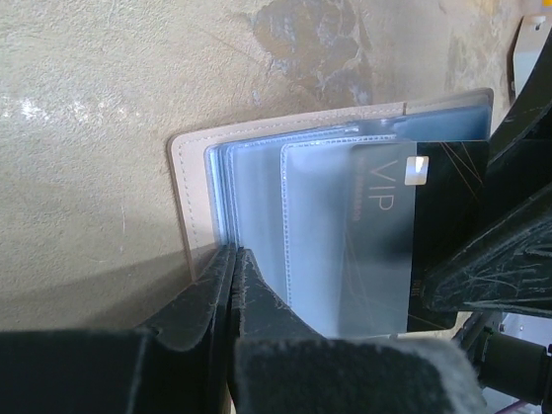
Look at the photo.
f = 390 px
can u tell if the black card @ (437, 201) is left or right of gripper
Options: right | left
right
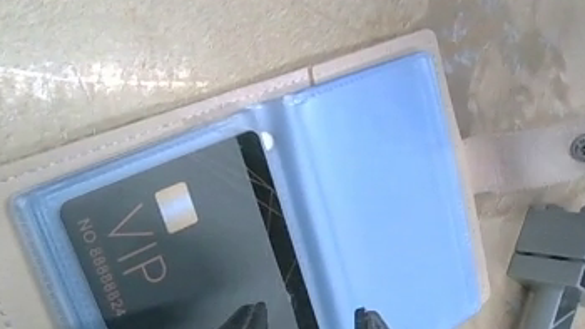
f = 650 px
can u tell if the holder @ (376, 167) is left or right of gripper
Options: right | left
right
